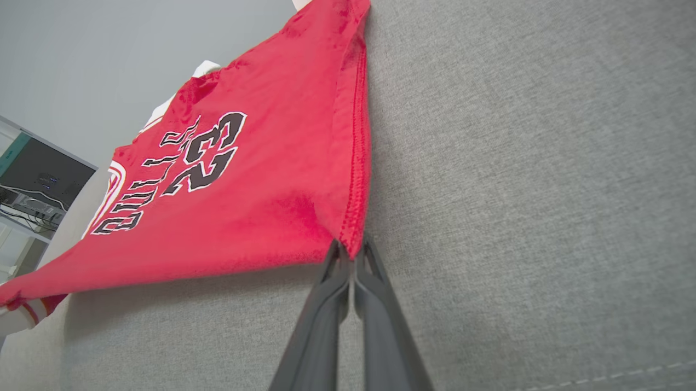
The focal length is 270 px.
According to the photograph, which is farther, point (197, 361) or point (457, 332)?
point (197, 361)

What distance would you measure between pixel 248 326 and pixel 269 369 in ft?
0.10

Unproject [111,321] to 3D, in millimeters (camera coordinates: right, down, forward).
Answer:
(-212, 113, 227)

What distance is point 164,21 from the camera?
662mm

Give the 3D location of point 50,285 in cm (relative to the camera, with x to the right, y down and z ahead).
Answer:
(-25.4, 7.6, 21.3)

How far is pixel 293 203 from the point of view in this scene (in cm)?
15.7

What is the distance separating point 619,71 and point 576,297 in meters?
0.11

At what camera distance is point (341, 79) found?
0.20 meters

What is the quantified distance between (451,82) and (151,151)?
1.111ft

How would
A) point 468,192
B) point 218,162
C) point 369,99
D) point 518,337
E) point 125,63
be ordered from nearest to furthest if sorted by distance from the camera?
point 518,337 < point 468,192 < point 369,99 < point 218,162 < point 125,63

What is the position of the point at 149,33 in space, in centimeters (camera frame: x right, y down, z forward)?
(-49.3, -40.2, 67.9)

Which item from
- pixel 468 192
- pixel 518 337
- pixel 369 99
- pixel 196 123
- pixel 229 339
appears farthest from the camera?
pixel 196 123

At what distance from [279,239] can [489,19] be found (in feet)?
0.61

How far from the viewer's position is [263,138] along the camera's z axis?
0.695 feet

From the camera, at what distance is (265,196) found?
16.9 cm

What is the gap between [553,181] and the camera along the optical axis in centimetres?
11.2

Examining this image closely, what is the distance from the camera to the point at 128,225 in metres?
0.24

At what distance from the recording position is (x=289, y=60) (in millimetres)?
267

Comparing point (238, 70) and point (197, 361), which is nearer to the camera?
point (197, 361)

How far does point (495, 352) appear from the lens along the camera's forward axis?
9.4cm

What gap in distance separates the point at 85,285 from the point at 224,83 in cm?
24.3

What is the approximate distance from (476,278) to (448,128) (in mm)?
81

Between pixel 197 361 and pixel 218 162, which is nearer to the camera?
pixel 197 361
